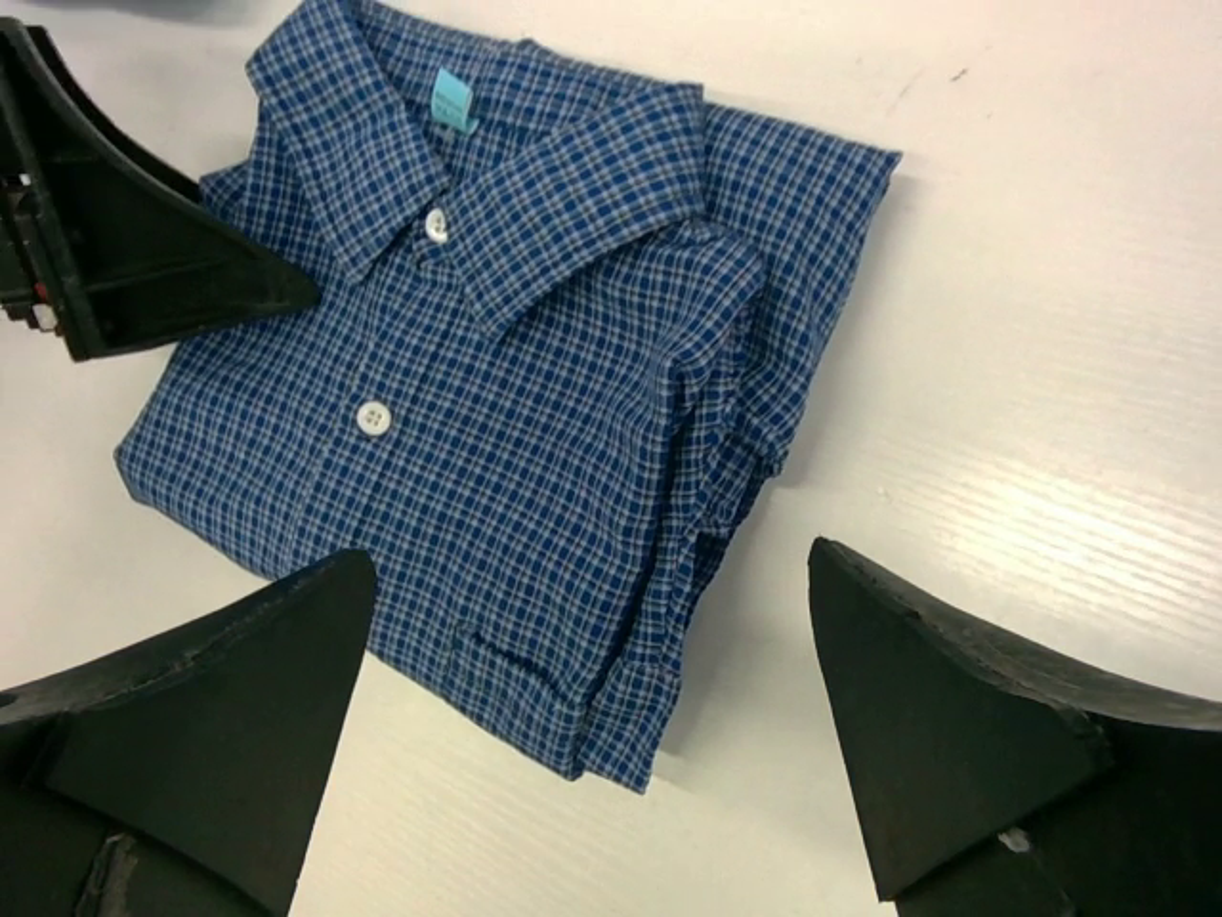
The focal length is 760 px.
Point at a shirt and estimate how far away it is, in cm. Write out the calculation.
Location: (537, 400)
Opposite edges: (370, 644), (590, 66)
Apparent span = √((590 − 370)² + (644 − 66)²) = 618 px
Real span ≈ 22.9 cm
Depth = focal length × real span / apparent span = 760 × 22.9 / 618 = 28.2 cm
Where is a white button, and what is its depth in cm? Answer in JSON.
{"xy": [371, 415], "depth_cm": 29.3}
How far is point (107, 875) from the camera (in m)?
0.07
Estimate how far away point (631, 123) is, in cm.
24.9
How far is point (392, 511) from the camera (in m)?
0.29
